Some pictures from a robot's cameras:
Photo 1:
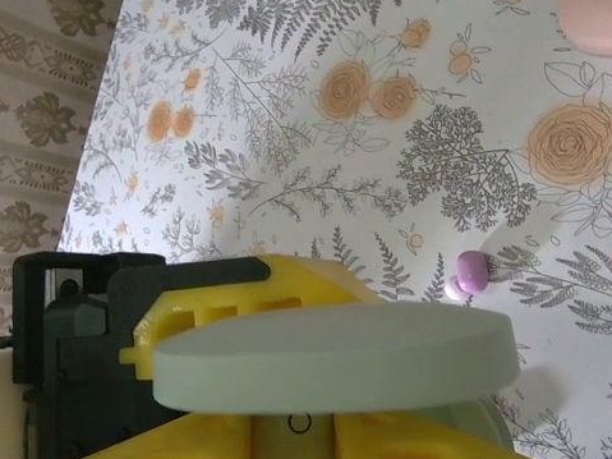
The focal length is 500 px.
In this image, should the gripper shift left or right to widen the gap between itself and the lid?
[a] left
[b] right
a

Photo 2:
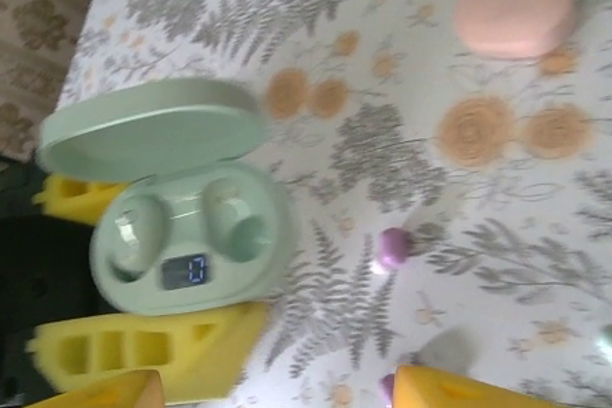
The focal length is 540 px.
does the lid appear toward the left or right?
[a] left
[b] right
a

